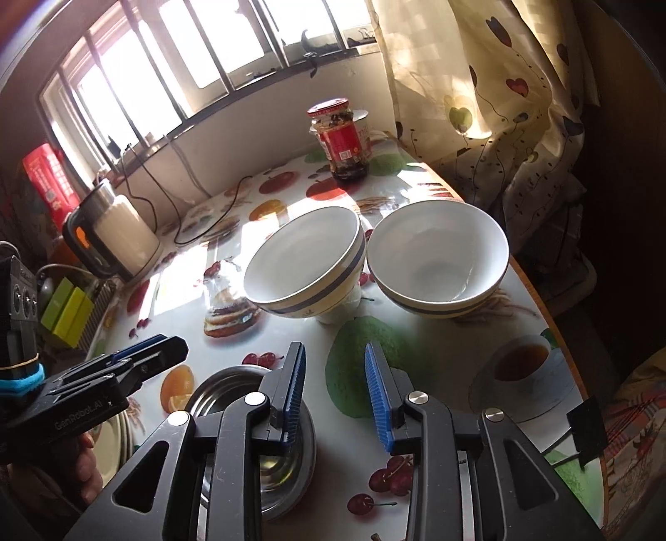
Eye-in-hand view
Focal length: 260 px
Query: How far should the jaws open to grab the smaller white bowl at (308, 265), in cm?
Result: About 10.0 centimeters.
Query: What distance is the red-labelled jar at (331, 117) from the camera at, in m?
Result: 0.315 meters, roughly.
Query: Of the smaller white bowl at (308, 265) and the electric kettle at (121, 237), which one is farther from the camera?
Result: I'd go with the electric kettle.
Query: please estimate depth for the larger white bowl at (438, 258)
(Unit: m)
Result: It's about 0.217 meters away.
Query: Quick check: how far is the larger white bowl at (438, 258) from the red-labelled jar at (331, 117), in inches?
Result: Estimated: 10.1 inches.
